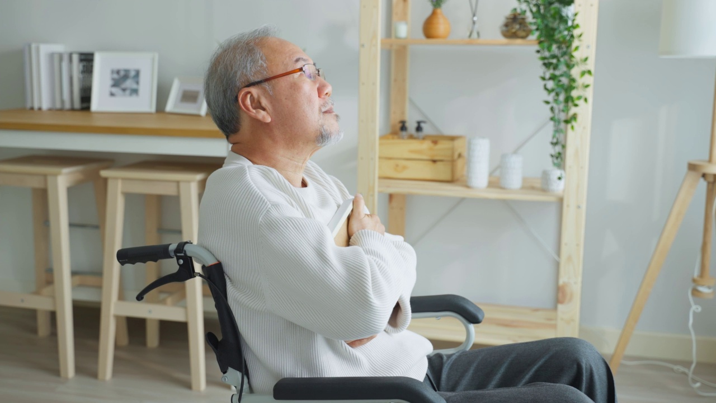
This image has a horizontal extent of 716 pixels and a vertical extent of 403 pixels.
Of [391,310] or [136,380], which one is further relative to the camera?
[136,380]

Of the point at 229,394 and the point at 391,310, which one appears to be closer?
the point at 391,310

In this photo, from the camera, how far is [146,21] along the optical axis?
117 inches

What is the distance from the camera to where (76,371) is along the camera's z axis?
2656 millimetres

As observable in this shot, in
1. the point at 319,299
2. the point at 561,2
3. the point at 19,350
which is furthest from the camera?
the point at 19,350

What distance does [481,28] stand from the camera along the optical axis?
266 centimetres

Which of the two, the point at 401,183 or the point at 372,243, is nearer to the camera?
the point at 372,243

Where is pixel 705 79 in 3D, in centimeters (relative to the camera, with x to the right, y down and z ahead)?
(129, -45, 254)

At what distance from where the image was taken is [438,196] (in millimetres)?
2822

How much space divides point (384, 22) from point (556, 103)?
86 centimetres

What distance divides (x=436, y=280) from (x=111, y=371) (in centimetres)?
135

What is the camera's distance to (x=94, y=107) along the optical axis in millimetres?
2908

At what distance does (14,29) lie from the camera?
3107 mm

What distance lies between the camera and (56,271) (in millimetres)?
2551

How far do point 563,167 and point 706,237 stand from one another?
0.54 meters

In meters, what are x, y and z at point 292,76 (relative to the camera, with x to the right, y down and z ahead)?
(-0.14, -0.26, 1.42)

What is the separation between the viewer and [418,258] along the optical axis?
2.88 m

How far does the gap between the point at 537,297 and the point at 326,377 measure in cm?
184

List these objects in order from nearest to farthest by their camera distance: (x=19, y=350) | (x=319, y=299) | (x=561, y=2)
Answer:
(x=319, y=299) → (x=561, y=2) → (x=19, y=350)

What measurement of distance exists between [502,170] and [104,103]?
1.69 m

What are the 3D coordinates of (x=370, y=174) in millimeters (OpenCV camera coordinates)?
(45, -97, 2432)

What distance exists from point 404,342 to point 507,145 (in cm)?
143

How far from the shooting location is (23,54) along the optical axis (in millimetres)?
3100
